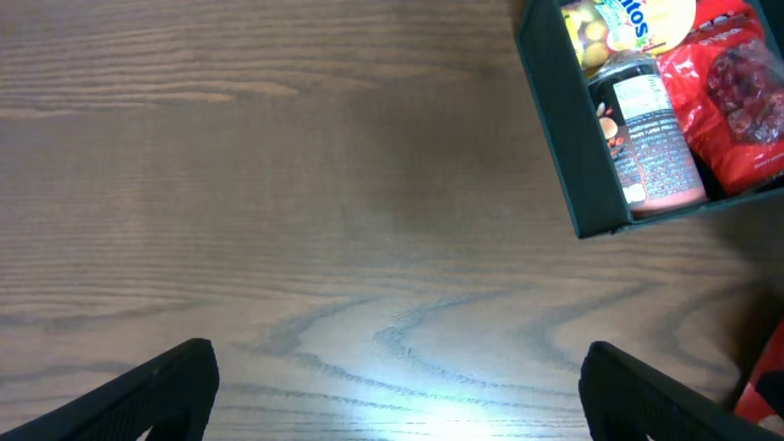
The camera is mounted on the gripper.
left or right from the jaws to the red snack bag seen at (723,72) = right
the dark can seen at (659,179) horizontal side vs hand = right
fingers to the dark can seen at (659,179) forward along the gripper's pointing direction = 16.2 centimeters
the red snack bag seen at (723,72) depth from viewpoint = 27.6 centimeters
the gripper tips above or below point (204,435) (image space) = above
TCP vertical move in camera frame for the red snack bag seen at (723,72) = up
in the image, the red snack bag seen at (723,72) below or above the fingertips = above
